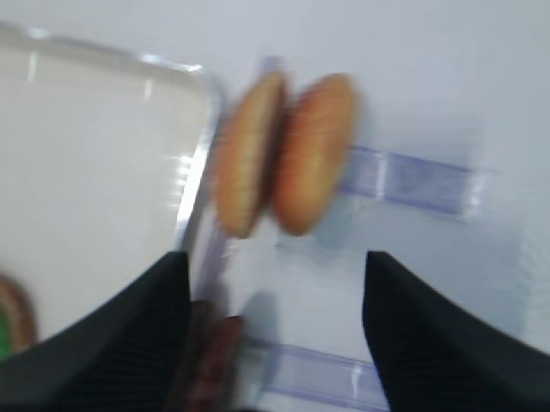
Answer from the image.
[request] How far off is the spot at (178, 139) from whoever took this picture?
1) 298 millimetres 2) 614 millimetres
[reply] 1
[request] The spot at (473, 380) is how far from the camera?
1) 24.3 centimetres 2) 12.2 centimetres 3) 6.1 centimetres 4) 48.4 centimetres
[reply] 3
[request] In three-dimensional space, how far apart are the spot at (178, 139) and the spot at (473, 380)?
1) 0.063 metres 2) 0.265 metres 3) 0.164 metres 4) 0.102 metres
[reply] 2
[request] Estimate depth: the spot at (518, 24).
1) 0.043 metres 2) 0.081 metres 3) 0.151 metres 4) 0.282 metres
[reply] 4
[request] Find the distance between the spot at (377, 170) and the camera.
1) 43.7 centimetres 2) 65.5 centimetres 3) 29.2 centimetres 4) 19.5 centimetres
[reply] 3
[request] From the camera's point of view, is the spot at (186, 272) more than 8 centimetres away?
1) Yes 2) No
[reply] 1
